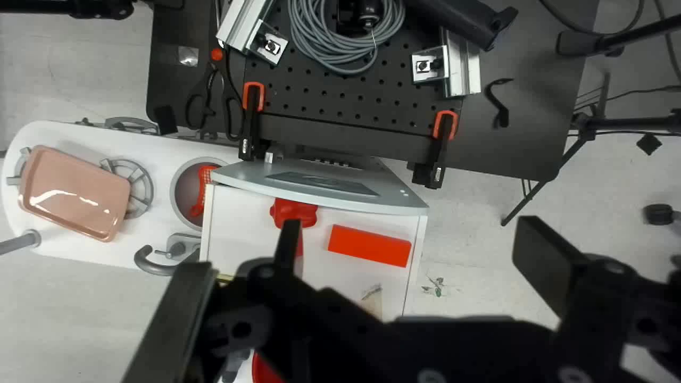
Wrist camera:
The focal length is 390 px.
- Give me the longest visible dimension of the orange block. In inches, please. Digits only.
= 3.6
